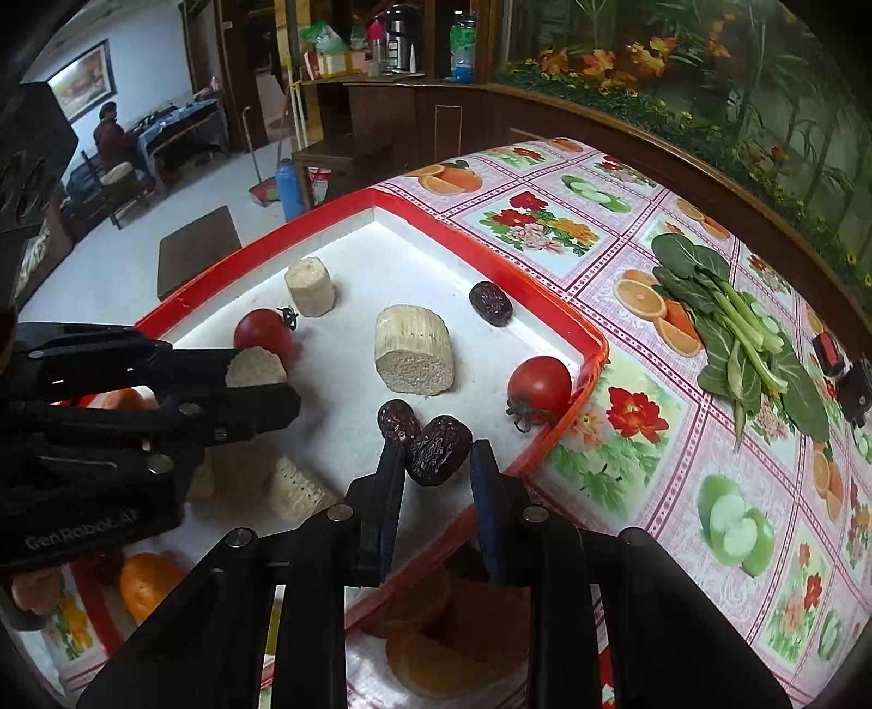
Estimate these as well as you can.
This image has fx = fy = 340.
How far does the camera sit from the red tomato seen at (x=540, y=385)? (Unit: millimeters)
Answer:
139 mm
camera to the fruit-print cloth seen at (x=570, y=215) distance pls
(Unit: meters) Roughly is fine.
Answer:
0.27 m
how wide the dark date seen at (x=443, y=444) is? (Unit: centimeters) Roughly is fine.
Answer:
2 cm
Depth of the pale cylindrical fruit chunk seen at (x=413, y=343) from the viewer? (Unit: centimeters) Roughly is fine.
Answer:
14 cm
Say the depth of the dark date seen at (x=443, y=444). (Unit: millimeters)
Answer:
114 mm
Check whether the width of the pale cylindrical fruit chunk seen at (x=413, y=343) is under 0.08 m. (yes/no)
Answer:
yes
